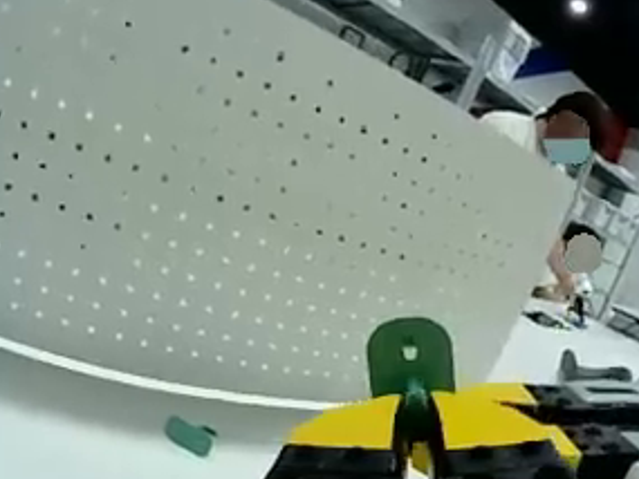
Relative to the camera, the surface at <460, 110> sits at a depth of 18 in.
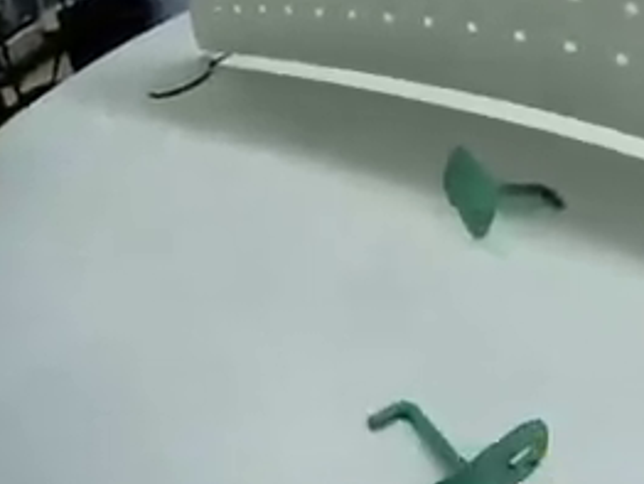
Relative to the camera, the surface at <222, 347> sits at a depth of 7 in.
